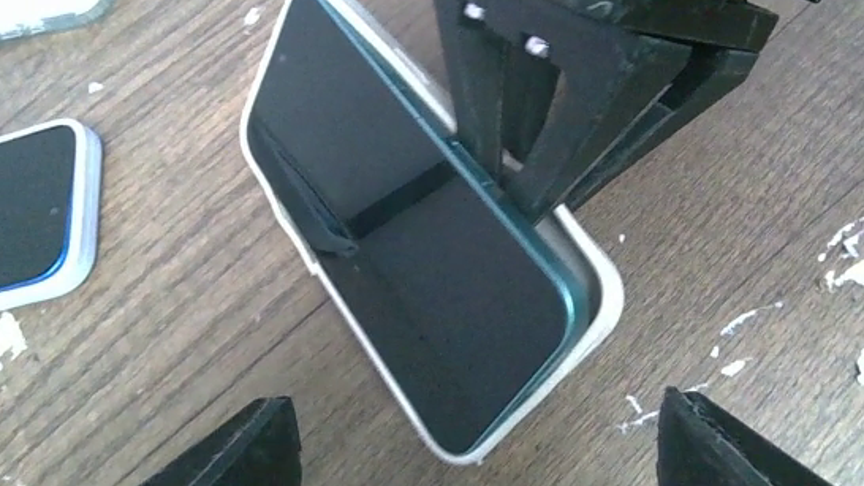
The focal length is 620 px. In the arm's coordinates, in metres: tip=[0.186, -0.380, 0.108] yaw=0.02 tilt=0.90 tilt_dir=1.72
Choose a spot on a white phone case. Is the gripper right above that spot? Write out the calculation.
White phone case: pixel (605, 296)
Spot straight below the gripper: (533, 467)
Gap right in the image ≈ 0.023 m
Gap up in the image ≈ 0.035 m
Image right, in the arm's axes = (cos(yaw), sin(yaw)) = (cos(0.02), sin(0.02)) = (1.000, 0.020)
Image up, in the arm's axes = (-sin(yaw), cos(yaw)) = (-0.020, 1.000)
Move = gap right · image right + gap up · image up = 0.023 · (1.000, 0.020) + 0.035 · (-0.020, 1.000) = (0.022, 0.035) m
Goal = tip + move = (0.186, -0.380) + (0.022, 0.035) = (0.208, -0.345) m
Length of the move = √(0.022² + 0.035²) = 0.041 m
Lined up (within 0.02 m)? 0.041 ≥ 0.02, so no
